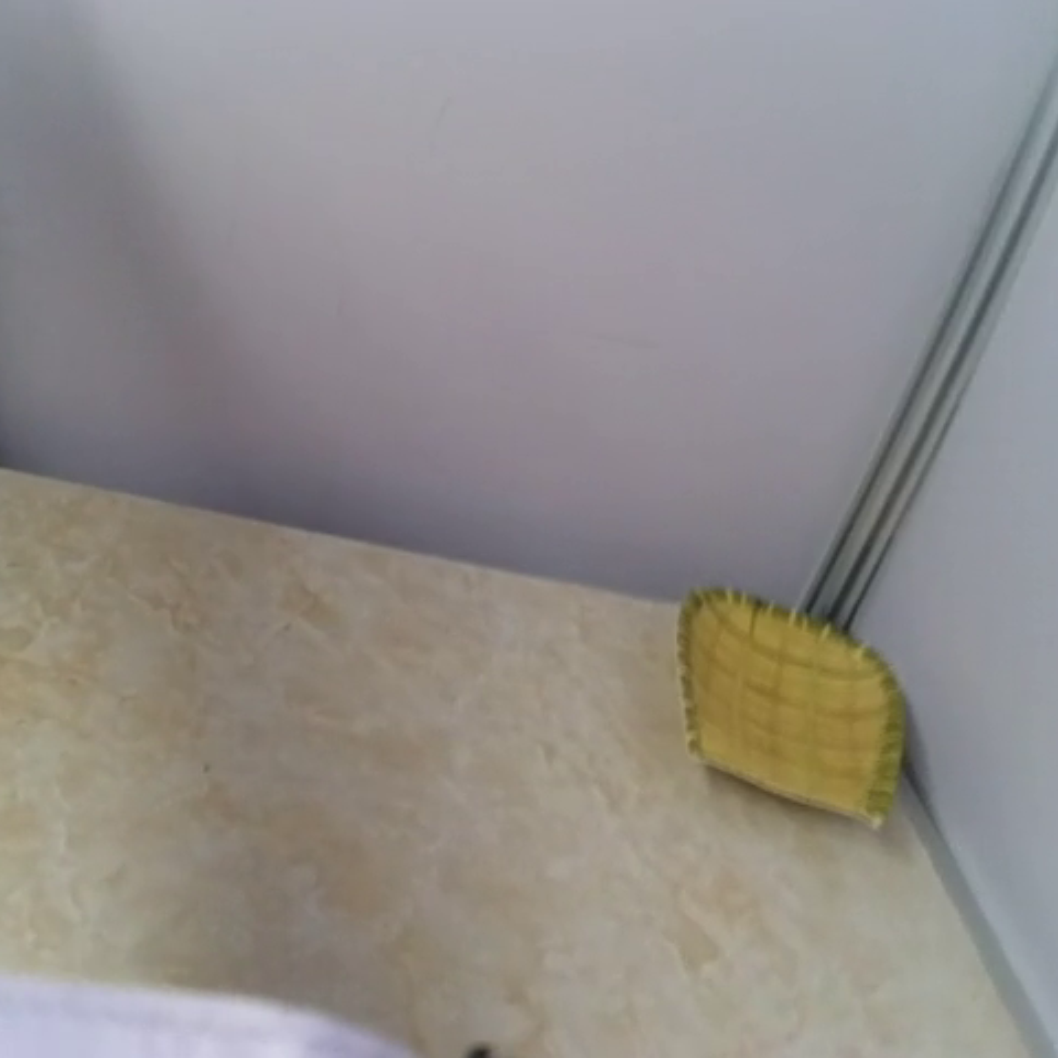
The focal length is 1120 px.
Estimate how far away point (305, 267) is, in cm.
75.0
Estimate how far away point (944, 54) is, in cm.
69.9
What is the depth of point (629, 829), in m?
0.612
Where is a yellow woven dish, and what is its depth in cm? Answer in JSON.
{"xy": [792, 706], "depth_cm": 75.5}
